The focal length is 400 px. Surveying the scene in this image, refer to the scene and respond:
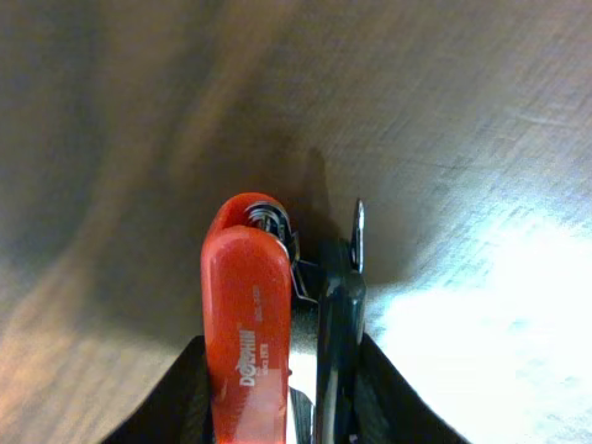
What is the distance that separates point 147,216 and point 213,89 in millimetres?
31

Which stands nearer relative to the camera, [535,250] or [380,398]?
[380,398]

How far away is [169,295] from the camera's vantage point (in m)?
0.093

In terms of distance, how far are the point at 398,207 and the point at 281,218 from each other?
2.5 centimetres

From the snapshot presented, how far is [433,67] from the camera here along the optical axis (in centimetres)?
7.3

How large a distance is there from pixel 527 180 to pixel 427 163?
20 millimetres

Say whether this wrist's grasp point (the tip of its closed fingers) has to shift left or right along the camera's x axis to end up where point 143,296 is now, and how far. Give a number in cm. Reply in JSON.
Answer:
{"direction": "left", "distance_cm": 3.1}

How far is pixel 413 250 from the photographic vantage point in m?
0.087

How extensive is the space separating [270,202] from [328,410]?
4.2 cm

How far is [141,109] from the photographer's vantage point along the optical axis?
0.077 m

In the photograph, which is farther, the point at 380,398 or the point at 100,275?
the point at 100,275

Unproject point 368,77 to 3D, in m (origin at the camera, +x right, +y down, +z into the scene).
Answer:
(0.013, -0.027, 0.074)

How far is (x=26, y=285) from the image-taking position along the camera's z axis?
0.307 feet

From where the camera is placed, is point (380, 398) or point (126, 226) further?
point (126, 226)

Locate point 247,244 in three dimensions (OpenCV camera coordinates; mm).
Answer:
(-8, 4, 68)

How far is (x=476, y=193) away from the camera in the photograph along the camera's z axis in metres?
0.082

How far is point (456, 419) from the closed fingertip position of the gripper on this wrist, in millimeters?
49

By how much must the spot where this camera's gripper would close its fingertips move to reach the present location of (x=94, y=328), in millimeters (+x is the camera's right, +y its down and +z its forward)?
(-45, -8, 3)

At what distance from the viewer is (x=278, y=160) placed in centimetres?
8.0

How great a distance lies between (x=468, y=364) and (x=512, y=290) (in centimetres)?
2.1

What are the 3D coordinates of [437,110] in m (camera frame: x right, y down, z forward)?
(0.026, -0.021, 0.076)

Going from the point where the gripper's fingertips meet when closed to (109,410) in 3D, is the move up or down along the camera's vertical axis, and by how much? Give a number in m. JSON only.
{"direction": "down", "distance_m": 0.018}

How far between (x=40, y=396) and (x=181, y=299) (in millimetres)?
55

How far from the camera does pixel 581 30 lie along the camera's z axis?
0.071 meters

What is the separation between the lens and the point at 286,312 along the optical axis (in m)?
0.072
